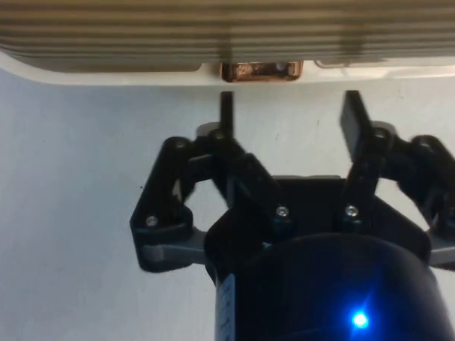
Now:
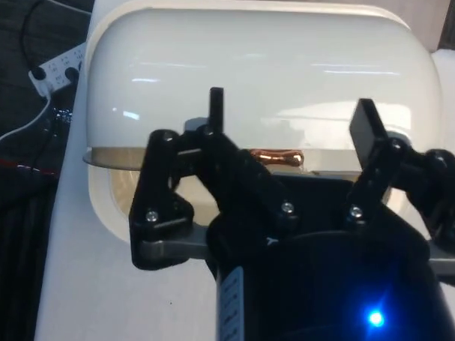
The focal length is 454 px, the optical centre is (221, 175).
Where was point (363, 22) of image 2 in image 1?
out of view
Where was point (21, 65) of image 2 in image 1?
out of view
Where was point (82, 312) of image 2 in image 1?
[11, 203]
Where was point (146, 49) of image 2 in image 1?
out of view
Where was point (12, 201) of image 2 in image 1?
out of view
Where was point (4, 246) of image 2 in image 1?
out of view
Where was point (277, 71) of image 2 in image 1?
out of view
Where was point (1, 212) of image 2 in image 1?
out of view
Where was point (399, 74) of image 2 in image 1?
out of view
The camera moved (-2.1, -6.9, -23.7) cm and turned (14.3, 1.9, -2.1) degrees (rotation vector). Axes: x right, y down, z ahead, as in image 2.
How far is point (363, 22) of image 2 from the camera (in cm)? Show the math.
Same point in image 1: out of view, so can't triangulate
Estimated depth ≈ 39.1 cm
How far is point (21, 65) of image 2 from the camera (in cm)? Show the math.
Same point in image 1: out of view, so can't triangulate
Estimated depth ≈ 138.2 cm
